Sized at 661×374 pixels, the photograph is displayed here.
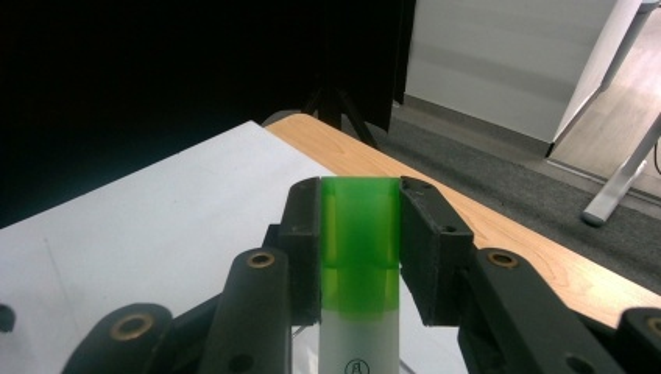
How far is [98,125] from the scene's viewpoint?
0.77 m

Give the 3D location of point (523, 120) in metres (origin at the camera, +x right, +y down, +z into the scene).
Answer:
(0.846, -0.293, 1.467)

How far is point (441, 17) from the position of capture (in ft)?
4.93

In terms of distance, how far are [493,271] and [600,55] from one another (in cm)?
174.3

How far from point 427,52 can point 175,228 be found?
158.6cm

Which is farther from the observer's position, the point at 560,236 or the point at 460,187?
the point at 460,187

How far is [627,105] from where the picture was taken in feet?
5.84

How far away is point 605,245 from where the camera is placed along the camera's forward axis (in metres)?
1.12

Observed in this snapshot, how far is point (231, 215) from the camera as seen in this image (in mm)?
377

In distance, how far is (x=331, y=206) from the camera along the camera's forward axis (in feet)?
0.29

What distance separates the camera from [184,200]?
0.40 m

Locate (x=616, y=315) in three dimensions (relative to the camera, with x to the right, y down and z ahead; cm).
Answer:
(25.0, 11.1, 29.2)

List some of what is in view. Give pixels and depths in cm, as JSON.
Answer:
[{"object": "green cap", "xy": [359, 257], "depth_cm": 8.7}]

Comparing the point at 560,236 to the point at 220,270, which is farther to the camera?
the point at 560,236

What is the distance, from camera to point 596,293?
0.31 metres

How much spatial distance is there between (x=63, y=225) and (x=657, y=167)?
1904 mm

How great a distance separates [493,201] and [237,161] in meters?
1.13

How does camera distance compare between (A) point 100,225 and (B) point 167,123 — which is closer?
(A) point 100,225
